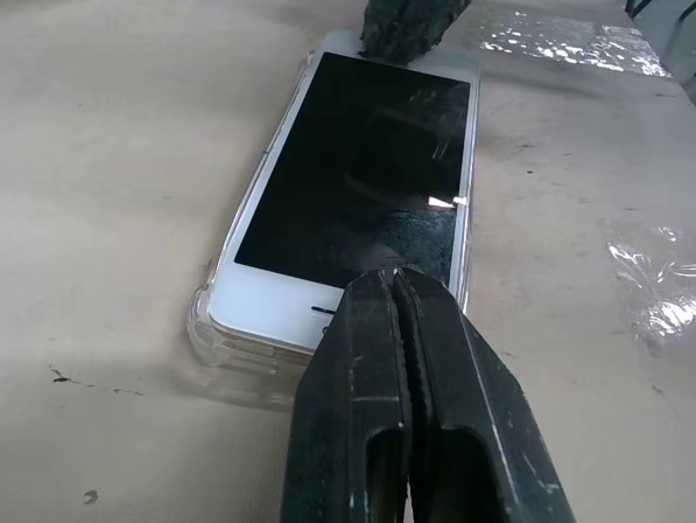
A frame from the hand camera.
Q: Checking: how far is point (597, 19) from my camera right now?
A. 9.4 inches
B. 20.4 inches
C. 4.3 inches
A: A
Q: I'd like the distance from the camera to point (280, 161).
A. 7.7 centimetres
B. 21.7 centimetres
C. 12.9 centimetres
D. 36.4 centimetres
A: C
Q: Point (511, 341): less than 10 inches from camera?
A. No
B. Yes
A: B
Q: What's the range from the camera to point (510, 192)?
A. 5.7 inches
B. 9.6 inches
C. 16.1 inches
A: A
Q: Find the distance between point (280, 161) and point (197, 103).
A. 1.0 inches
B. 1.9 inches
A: B
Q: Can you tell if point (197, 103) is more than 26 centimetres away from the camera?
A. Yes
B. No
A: B
